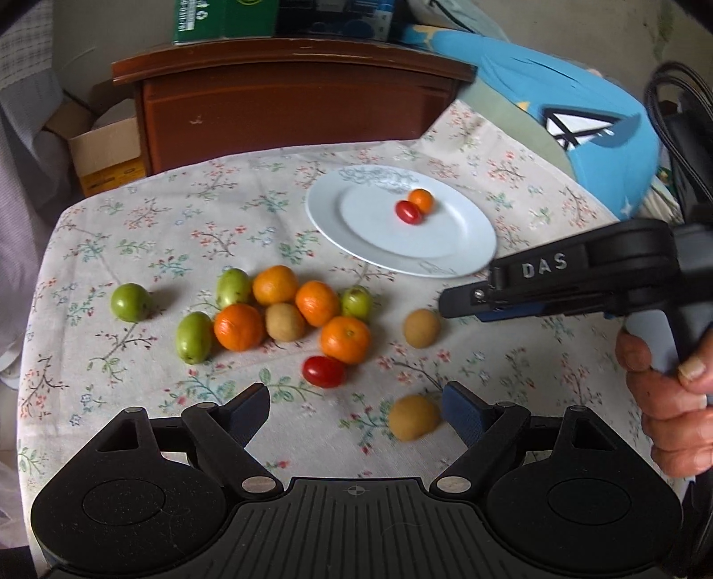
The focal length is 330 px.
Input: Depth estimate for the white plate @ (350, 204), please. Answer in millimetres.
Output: Around 342 mm.
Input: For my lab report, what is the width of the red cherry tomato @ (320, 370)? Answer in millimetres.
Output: Best guess: 26 mm.
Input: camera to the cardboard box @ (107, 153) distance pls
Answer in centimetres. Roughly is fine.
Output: The depth is 36 cm.
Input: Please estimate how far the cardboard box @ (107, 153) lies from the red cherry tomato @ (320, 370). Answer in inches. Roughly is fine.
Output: It's about 19 in.
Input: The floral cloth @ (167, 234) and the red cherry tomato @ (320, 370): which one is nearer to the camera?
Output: Closer: the red cherry tomato
